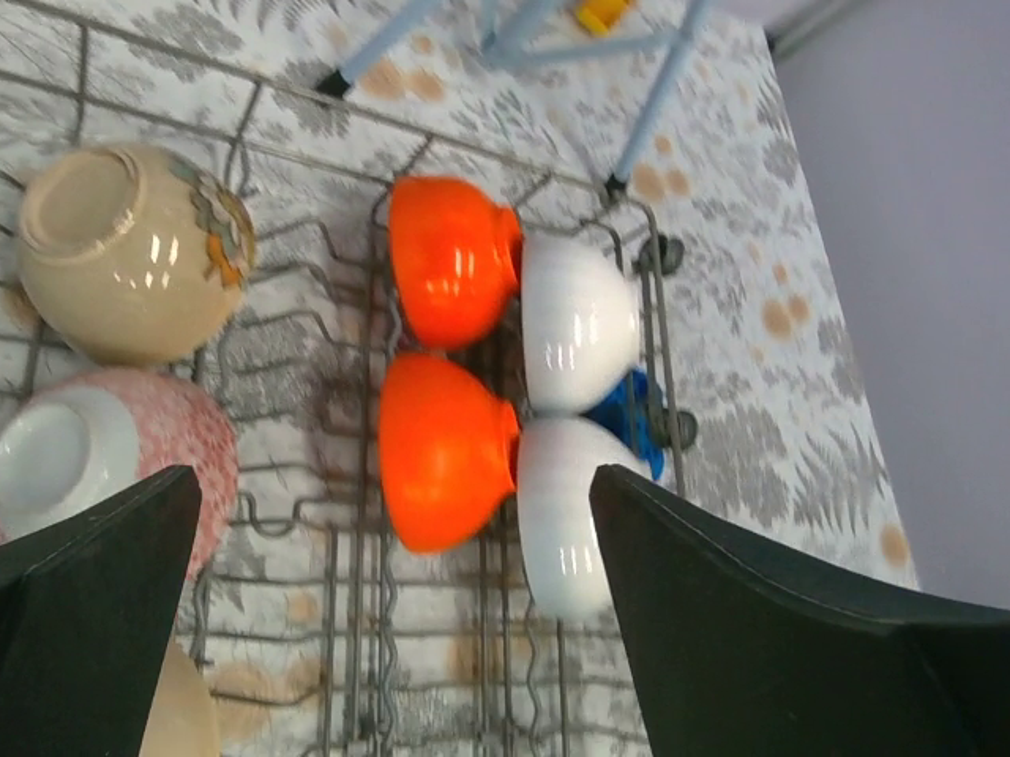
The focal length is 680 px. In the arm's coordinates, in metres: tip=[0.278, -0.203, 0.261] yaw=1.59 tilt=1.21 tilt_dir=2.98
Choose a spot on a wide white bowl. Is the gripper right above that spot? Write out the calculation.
Wide white bowl: pixel (579, 298)
Where the gripper would land: (195, 542)
Offset right in the picture ~ 0.179 m
Offset up in the picture ~ 0.135 m
Picture right, in the arm's axes = (cos(yaw), sin(yaw)) = (cos(1.59), sin(1.59)) = (-0.019, 1.000)
Picture up, in the arm's axes = (-sin(yaw), cos(yaw)) = (-1.000, -0.019)
Move = offset right * picture right + offset up * picture up = 0.179 * (-0.019, 1.000) + 0.135 * (-1.000, -0.019) = (-0.138, 0.176) m
Target = tip + move = (0.278, -0.203) + (-0.138, 0.176) = (0.140, -0.027) m
Length of the move = sqrt((-0.138)**2 + 0.176**2) = 0.224 m
Lined up (within 0.02 m)? 0.224 >= 0.02, so no
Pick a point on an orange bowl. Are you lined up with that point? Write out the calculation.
Orange bowl: pixel (445, 421)
Where the gripper would land: (195, 542)
Offset right in the picture ~ 0.100 m
Offset up in the picture ~ 0.057 m
Picture right, in the arm's axes = (cos(yaw), sin(yaw)) = (cos(1.59), sin(1.59)) = (-0.019, 1.000)
Picture up, in the arm's axes = (-sin(yaw), cos(yaw)) = (-1.000, -0.019)
Move = offset right * picture right + offset up * picture up = 0.100 * (-0.019, 1.000) + 0.057 * (-1.000, -0.019) = (-0.059, 0.099) m
Target = tip + move = (0.278, -0.203) + (-0.059, 0.099) = (0.219, -0.104) m
Length of the move = sqrt((-0.059)**2 + 0.099**2) = 0.115 m
Lined up (within 0.02 m)? 0.115 >= 0.02, so no
